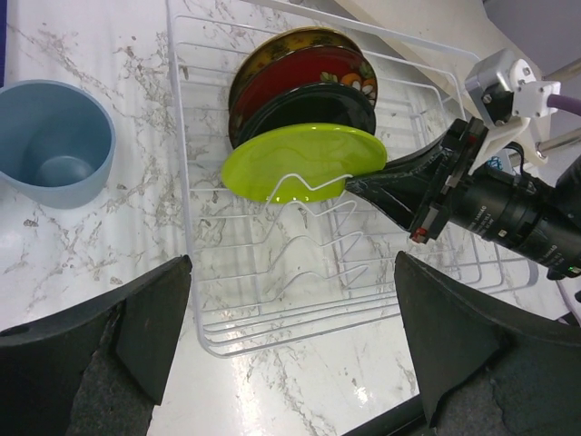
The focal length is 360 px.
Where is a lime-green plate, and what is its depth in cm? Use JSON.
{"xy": [321, 153], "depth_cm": 31.0}
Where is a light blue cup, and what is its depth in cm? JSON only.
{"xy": [57, 132], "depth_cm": 28.7}
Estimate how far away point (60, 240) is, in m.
0.312
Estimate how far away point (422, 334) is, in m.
0.116
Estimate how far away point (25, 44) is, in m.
0.333
